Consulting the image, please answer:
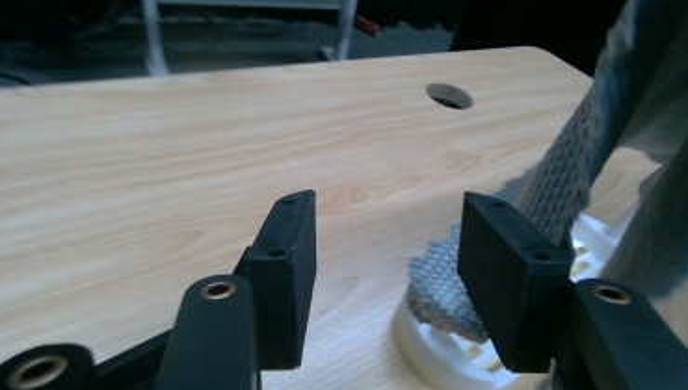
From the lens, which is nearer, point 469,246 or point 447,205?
point 469,246

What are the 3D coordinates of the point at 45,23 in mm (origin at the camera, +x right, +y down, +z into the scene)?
(-857, -495, 1174)

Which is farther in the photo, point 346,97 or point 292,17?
point 292,17

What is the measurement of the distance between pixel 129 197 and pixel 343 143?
0.154 m

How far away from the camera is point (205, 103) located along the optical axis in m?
0.321

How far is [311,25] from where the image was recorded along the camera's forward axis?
2025mm

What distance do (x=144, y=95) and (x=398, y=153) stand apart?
0.666 ft

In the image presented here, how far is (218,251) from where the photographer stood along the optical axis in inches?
8.82

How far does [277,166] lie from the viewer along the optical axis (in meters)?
0.284

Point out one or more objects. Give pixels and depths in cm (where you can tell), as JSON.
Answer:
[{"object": "tray", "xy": [439, 350], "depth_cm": 17.7}, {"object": "cloth", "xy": [569, 166]}]

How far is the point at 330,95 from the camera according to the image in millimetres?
365

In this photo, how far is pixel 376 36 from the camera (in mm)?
2127

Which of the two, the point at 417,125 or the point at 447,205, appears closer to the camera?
the point at 447,205

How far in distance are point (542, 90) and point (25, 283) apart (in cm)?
49.9

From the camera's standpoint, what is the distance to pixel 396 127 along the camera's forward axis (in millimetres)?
350

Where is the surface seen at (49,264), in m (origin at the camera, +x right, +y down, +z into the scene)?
(-0.146, 0.035, 0.200)

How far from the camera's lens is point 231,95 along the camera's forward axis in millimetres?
337

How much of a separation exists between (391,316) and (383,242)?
0.052m
